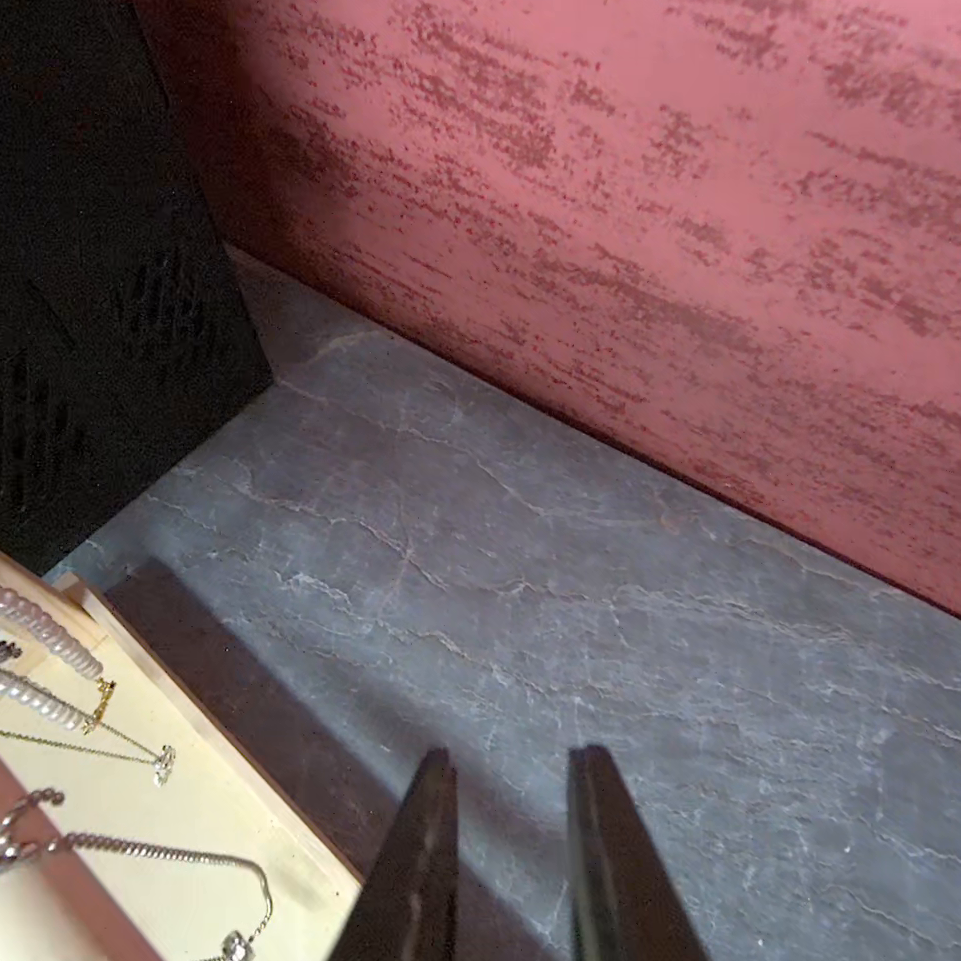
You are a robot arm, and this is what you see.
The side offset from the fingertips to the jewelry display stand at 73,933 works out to 7.2 centimetres to the left.
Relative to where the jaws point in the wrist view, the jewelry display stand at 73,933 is 3.3 centimetres down.
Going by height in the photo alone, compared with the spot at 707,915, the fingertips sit higher.
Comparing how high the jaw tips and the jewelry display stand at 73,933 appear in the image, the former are higher.
